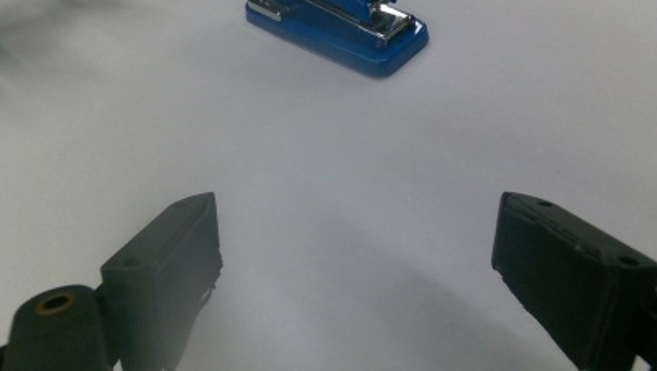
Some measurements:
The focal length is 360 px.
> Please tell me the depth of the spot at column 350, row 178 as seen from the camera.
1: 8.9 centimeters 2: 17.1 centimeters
2
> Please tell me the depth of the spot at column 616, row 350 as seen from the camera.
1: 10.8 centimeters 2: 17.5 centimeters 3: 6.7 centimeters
3
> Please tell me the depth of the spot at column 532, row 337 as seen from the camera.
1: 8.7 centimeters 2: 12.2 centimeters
2
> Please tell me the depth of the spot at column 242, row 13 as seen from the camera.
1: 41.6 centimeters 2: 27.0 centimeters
2
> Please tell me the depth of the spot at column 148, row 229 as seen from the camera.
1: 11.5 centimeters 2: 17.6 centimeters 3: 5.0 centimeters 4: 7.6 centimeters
4
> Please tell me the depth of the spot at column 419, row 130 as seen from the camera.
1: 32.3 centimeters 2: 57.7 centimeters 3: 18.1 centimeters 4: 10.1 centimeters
3
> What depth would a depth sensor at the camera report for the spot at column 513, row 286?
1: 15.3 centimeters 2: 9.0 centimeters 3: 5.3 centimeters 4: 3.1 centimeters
2
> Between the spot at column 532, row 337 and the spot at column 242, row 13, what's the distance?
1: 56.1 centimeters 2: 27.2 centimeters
2
